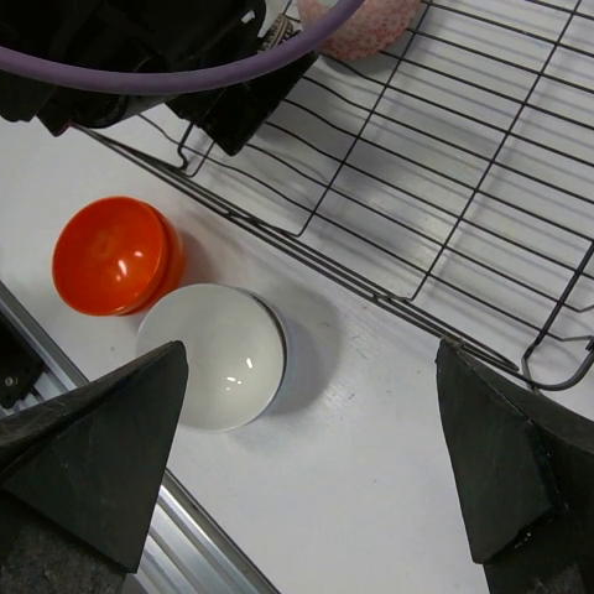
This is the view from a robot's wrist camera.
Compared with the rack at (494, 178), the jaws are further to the left in the image.
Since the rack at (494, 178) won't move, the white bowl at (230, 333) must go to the right in the image to meet it.
